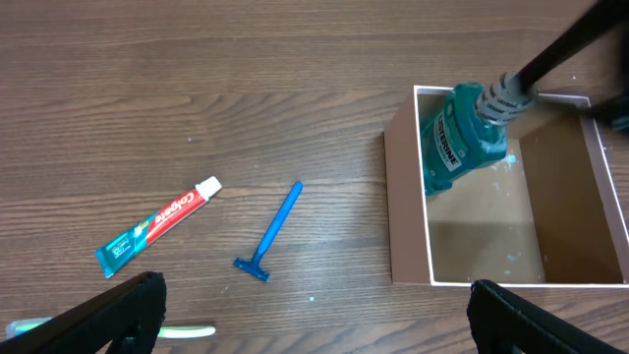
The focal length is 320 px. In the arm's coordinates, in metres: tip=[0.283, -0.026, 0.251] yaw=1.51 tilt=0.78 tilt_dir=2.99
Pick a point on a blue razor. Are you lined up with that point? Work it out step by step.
Blue razor: at (250, 265)
Spot straight below the gripper: (291, 285)
Error right in the image ≈ -0.044 m
Error up in the image ≈ 0.019 m
Image right, in the arm's axes = (cos(yaw), sin(yaw)) = (cos(1.51), sin(1.51)) = (0.061, 0.998)
Image up, in the arm's axes = (-sin(yaw), cos(yaw)) = (-0.998, 0.061)
Move = error right × image right + error up × image up = -0.044 × (0.061, 0.998) + 0.019 × (-0.998, 0.061) = (-0.022, -0.043) m
New position = tip + move = (0.283, -0.026) + (-0.022, -0.043) = (0.261, -0.069) m
Length of the move = √((-0.022)² + (-0.043)²) = 0.048 m
Lined up (within 0.02 m)? 0.048 ≥ 0.02, so no
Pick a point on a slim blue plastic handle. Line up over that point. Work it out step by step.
Slim blue plastic handle: at (291, 198)
Spot straight below the gripper: (291, 285)
Error right in the image ≈ -0.003 m
Error up in the image ≈ 0.094 m
Image right, in the arm's axes = (cos(yaw), sin(yaw)) = (cos(1.51), sin(1.51)) = (0.061, 0.998)
Image up, in the arm's axes = (-sin(yaw), cos(yaw)) = (-0.998, 0.061)
Move = error right × image right + error up × image up = -0.003 × (0.061, 0.998) + 0.094 × (-0.998, 0.061) = (-0.094, 0.003) m
New position = tip + move = (0.283, -0.026) + (-0.094, 0.003) = (0.189, -0.023) m
Length of the move = √((-0.094)² + 0.003²) = 0.094 m
Lined up to begin with (within 0.02 m)? 0.094 ≥ 0.02, so no
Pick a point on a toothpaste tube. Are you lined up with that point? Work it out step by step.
Toothpaste tube: at (116, 252)
Spot straight below the gripper: (291, 285)
Error right in the image ≈ -0.184 m
Error up in the image ≈ 0.031 m
Image right, in the arm's axes = (cos(yaw), sin(yaw)) = (cos(1.51), sin(1.51)) = (0.061, 0.998)
Image up, in the arm's axes = (-sin(yaw), cos(yaw)) = (-0.998, 0.061)
Move = error right × image right + error up × image up = -0.184 × (0.061, 0.998) + 0.031 × (-0.998, 0.061) = (-0.042, -0.182) m
New position = tip + move = (0.283, -0.026) + (-0.042, -0.182) = (0.241, -0.208) m
Length of the move = √((-0.042)² + (-0.182)²) = 0.187 m
Lined up (within 0.02 m)? 0.187 ≥ 0.02, so no
